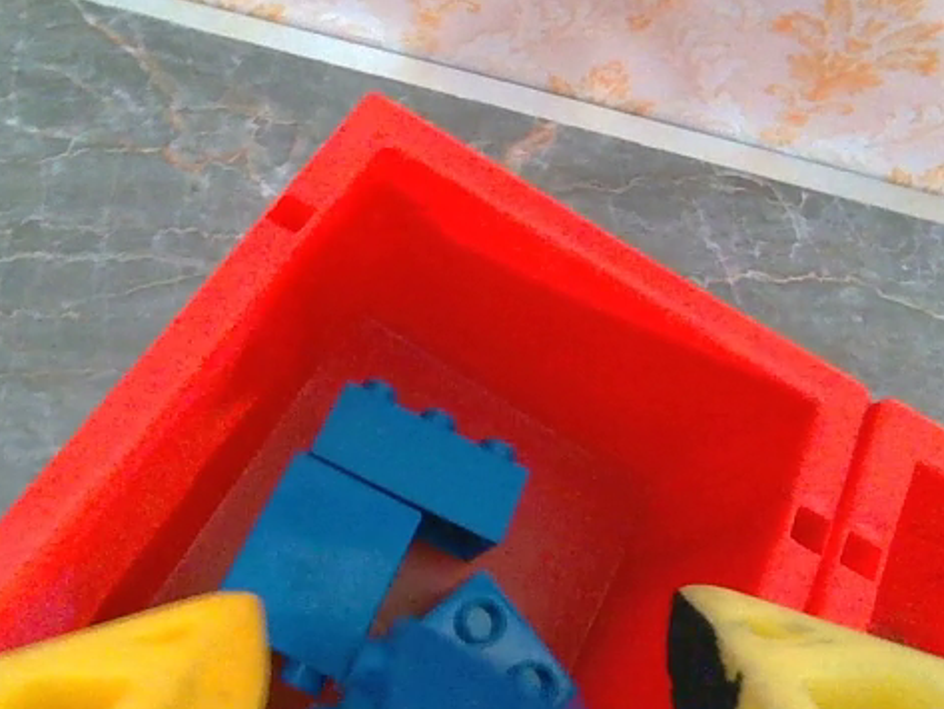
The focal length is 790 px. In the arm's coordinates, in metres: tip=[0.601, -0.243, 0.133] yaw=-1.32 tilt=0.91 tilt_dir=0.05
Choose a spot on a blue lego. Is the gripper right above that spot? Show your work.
Blue lego: pixel (477, 618)
Going straight down, the gripper lands at: (374, 662)
Gap right in the picture ≈ 0.021 m
Gap up in the picture ≈ 0.008 m
Picture right, in the arm's axes = (cos(yaw), sin(yaw)) = (cos(-1.32), sin(-1.32)) = (0.248, -0.969)
Picture up, in the arm's axes = (-sin(yaw), cos(yaw)) = (0.969, 0.248)
Move = gap right × picture right + gap up × picture up = 0.021 × (0.248, -0.969) + 0.008 × (0.969, 0.248) = (0.013, -0.018) m
Goal = tip + move = (0.601, -0.243) + (0.013, -0.018) = (0.614, -0.261) m
Distance to move = √(0.013² + (-0.018)²) = 0.022 m
Lined up (within 0.02 m)? 0.022 ≥ 0.02, so no
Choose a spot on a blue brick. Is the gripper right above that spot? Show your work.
Blue brick: pixel (326, 548)
Going straight down, the gripper lands at: (374, 662)
Gap right in the picture ≈ -0.011 m
Gap up in the picture ≈ 0.022 m
Picture right, in the arm's axes = (cos(yaw), sin(yaw)) = (cos(-1.32), sin(-1.32)) = (0.248, -0.969)
Picture up, in the arm's axes = (-sin(yaw), cos(yaw)) = (0.969, 0.248)
Move = gap right × picture right + gap up × picture up = -0.011 × (0.248, -0.969) + 0.022 × (0.969, 0.248) = (0.019, 0.016) m
Goal = tip + move = (0.601, -0.243) + (0.019, 0.016) = (0.620, -0.227) m
Distance to move = √(0.019² + 0.016²) = 0.025 m
Lined up (within 0.02 m)? 0.025 ≥ 0.02, so no
